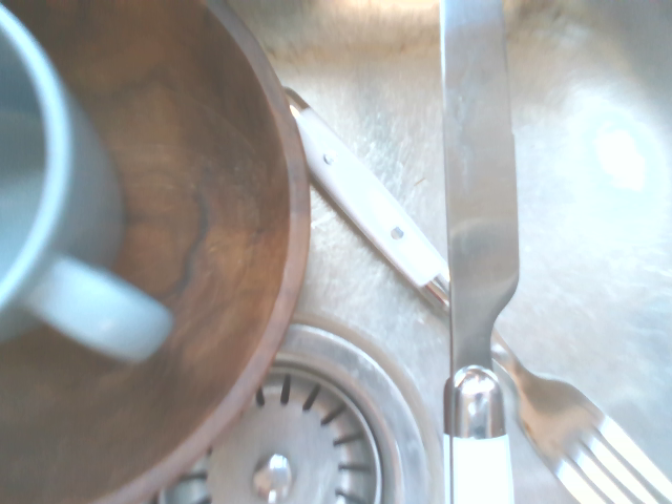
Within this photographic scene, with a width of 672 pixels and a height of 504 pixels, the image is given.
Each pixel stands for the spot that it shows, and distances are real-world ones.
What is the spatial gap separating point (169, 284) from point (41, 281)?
0.08 m

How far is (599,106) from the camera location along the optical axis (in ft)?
0.79

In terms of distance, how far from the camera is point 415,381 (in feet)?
0.74

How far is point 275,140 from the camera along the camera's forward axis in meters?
0.19

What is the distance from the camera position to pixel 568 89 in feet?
0.79

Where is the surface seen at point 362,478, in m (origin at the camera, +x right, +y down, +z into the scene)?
(0.009, 0.078, 0.216)

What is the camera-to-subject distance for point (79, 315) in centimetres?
15.1

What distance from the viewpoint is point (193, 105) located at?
0.745 ft

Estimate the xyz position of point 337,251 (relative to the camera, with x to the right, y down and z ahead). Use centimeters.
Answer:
(0.0, 0.2, 23.8)

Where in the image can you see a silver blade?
(480, 179)

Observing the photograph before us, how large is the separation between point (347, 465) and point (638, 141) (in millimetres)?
160

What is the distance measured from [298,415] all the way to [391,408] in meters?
0.03

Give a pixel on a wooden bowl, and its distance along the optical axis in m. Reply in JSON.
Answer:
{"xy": [180, 210], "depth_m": 0.233}

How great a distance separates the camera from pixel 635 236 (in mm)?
238

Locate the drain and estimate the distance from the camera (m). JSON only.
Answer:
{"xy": [306, 442], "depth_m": 0.217}

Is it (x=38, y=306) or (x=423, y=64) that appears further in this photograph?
(x=423, y=64)

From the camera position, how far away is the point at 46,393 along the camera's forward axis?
0.703 feet

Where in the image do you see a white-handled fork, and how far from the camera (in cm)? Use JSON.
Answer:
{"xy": [368, 201], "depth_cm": 22.7}

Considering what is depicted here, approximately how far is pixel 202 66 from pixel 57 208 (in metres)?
0.08
